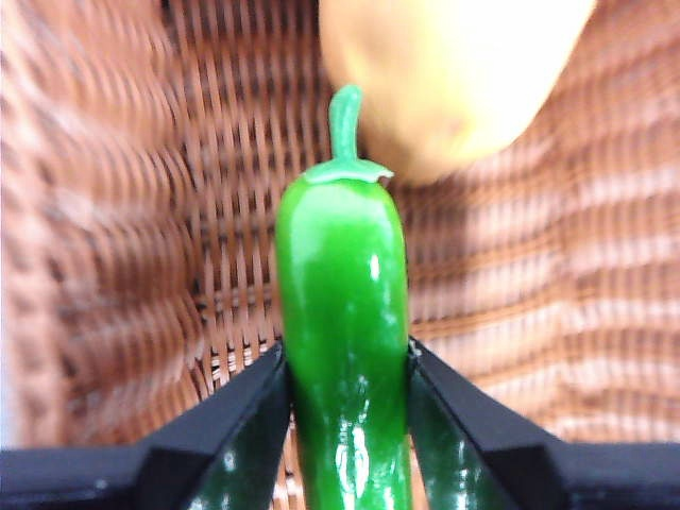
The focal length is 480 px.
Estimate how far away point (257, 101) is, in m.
0.165
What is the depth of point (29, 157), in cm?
10.9
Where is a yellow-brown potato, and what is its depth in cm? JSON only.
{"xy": [453, 74], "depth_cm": 11.4}
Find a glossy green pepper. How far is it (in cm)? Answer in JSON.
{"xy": [343, 319], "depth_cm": 10.6}
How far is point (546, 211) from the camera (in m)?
0.181
